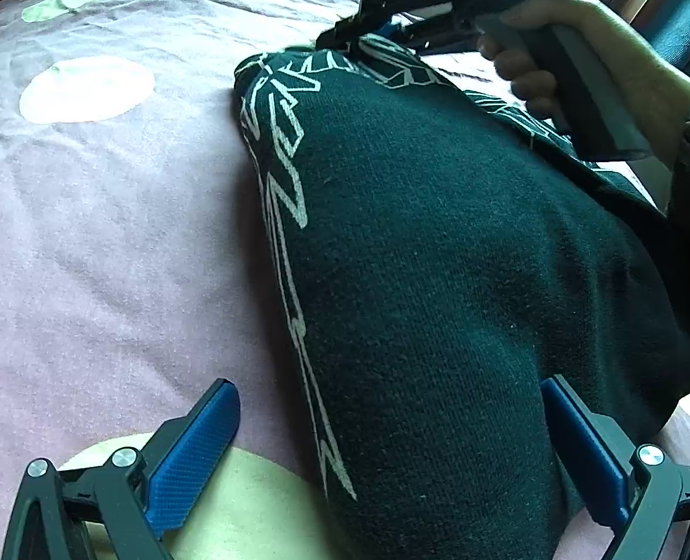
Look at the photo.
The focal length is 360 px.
Query: Let me know whether the surface at (180, 388) is farther from the camera than 60 millimeters. (yes/no)
Result: Yes.
Query: Let me know whether the surface at (235, 17) is farther from the camera than 700 millimeters. (yes/no)
Result: No.
Query: Let me know whether the surface at (234, 260) is farther from the camera than 66 millimeters. (yes/no)
Result: Yes.
